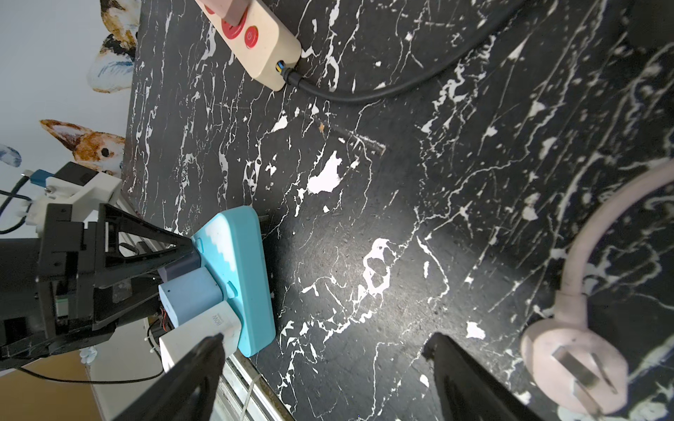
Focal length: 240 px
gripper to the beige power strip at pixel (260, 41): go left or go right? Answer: left
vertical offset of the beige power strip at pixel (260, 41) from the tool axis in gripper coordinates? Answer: up by 12.1 cm
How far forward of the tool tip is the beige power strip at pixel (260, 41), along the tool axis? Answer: approximately 18.1 cm
